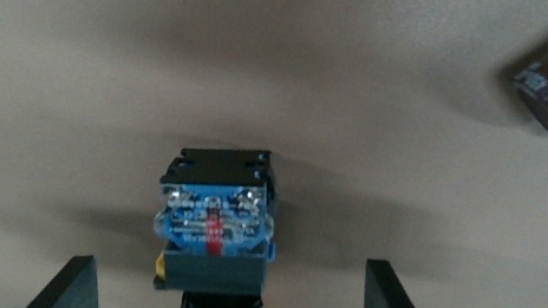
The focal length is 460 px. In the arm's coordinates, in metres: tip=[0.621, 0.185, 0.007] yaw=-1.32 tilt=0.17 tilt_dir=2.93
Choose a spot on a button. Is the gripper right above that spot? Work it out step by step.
Button: pixel (215, 273)
Going straight down, the gripper lands at: (235, 269)
Offset right in the picture ~ -0.003 m
Offset up in the picture ~ 0.011 m
Picture right, in the arm's axes = (cos(yaw), sin(yaw)) = (cos(-1.32), sin(-1.32)) = (0.248, -0.969)
Picture up, in the arm's axes = (-sin(yaw), cos(yaw)) = (0.969, 0.248)
Move = offset right * picture right + offset up * picture up = -0.003 * (0.248, -0.969) + 0.011 * (0.969, 0.248) = (0.010, 0.006) m
New position = tip + move = (0.621, 0.185) + (0.010, 0.006) = (0.631, 0.191) m
Length of the move = sqrt(0.010**2 + 0.006**2) = 0.012 m
Lined up (within 0.02 m)? 0.012 < 0.02, so yes
